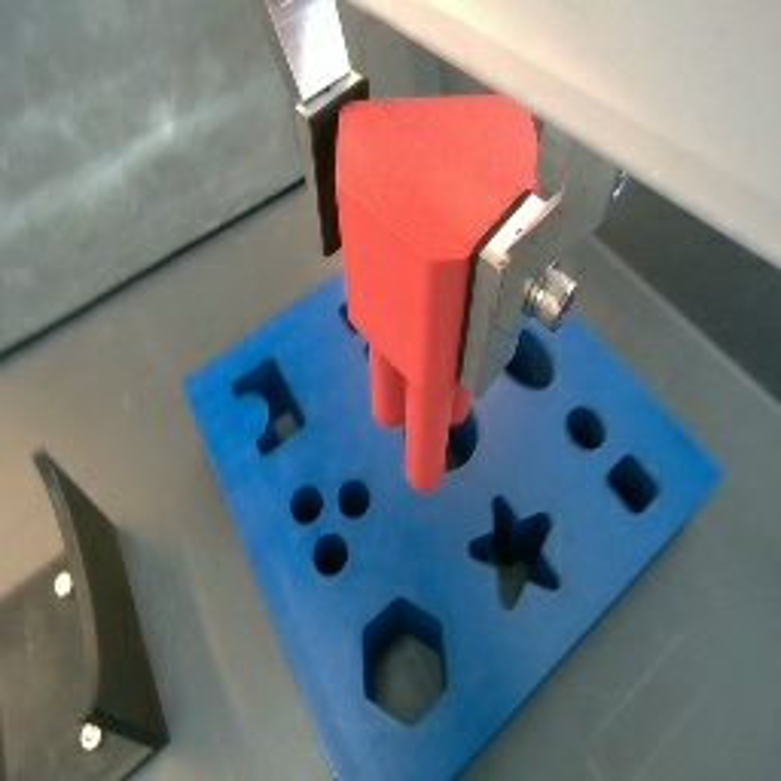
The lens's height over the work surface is 28.5 cm.
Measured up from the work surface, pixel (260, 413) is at 5.0 cm.
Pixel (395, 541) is 5.0 cm above the work surface.
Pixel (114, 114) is 7.5 cm above the work surface.
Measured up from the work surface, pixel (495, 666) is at 5.0 cm.
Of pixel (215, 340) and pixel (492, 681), pixel (492, 681) is higher.
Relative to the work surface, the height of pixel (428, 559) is 4.9 cm.
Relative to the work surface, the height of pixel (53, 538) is 0.0 cm.
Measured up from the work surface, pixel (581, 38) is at 25.0 cm.
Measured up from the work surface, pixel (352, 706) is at 5.0 cm.
